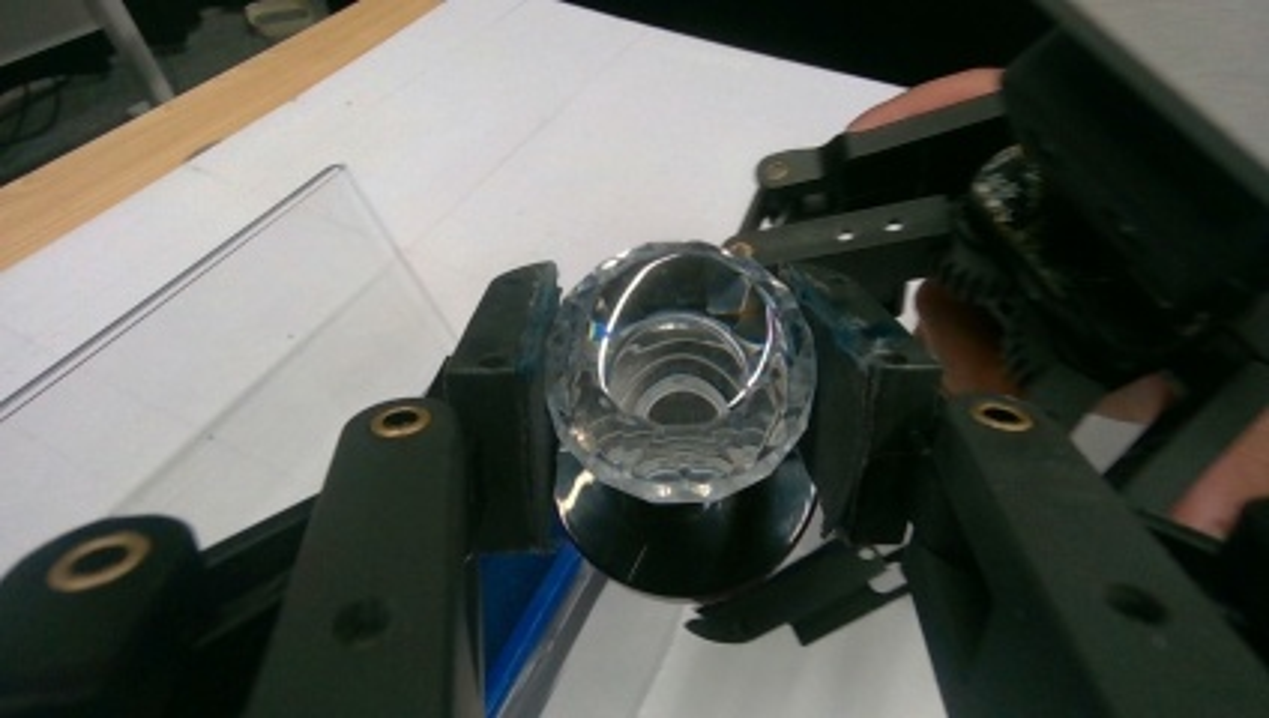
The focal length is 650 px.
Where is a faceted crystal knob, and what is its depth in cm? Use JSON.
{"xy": [680, 351], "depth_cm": 9.6}
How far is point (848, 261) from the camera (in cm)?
14.2
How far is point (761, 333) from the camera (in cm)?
9.4
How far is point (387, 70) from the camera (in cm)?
42.3
